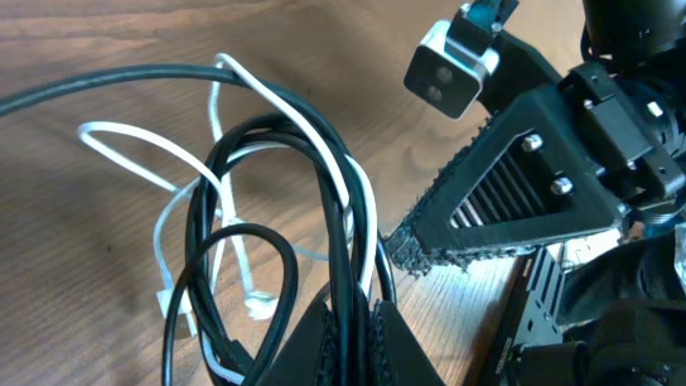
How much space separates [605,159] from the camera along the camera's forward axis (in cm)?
15.8

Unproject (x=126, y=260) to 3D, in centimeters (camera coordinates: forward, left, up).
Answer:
(23.2, 12.0, -3.7)

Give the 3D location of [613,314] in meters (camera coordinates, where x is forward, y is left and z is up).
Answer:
(0.317, -0.214, -0.096)

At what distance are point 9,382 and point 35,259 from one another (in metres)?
0.06

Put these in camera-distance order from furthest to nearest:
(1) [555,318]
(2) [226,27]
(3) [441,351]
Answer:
(1) [555,318]
(3) [441,351]
(2) [226,27]

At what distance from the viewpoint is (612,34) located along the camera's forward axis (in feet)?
0.65

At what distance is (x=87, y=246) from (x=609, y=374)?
35.3cm

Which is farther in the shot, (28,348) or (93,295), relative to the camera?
(93,295)

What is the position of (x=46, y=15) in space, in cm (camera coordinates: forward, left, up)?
(25.1, 18.2, 10.9)

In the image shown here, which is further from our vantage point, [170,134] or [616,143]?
[170,134]

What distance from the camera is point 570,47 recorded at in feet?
2.36

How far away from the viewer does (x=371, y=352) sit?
82mm

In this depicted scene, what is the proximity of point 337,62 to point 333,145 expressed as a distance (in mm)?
312

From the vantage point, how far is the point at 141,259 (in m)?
0.24

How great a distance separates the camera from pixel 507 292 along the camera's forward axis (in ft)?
1.53

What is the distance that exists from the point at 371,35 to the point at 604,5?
1.052 feet

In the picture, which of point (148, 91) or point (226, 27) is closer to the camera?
point (148, 91)

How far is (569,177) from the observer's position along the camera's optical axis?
159mm

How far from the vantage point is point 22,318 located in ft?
0.64

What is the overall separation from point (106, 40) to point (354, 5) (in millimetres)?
300

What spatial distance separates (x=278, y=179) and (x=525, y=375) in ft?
0.90

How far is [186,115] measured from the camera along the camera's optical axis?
28.7 centimetres

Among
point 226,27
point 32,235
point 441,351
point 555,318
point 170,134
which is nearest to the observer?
point 32,235
